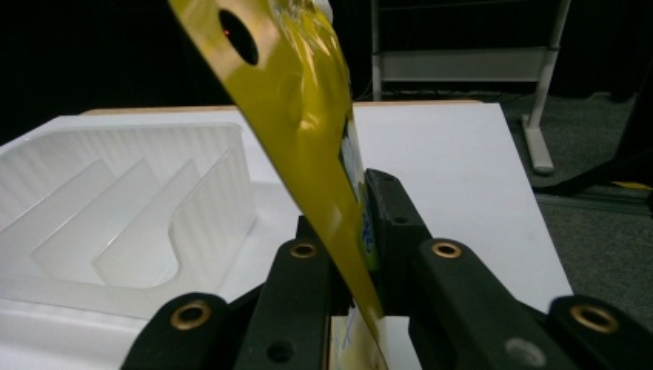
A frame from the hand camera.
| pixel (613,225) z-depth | 1.10 m |
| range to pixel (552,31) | 1.34 m |
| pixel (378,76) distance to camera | 1.64 m |
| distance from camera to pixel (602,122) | 1.59 m |
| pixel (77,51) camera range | 1.29 m |
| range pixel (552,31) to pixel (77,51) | 1.88 m |
